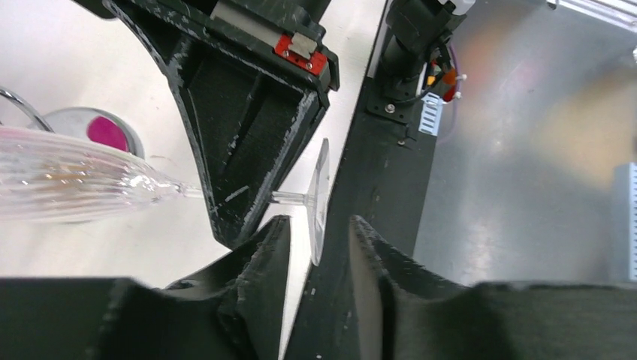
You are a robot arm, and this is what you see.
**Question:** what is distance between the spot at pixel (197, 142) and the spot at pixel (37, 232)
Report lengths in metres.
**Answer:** 0.373 m

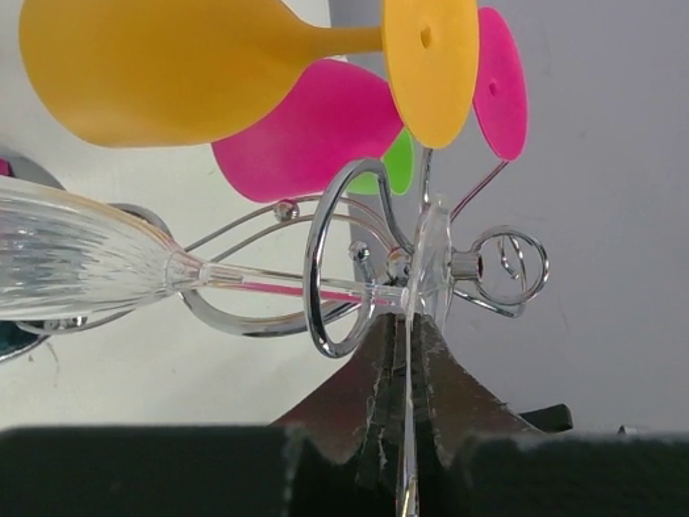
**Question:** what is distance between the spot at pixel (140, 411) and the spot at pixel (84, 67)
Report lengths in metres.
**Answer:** 0.367 m

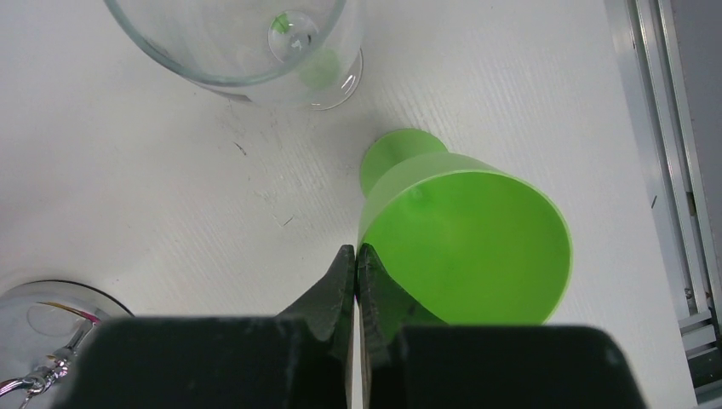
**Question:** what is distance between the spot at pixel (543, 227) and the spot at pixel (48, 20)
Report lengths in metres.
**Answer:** 0.351 m

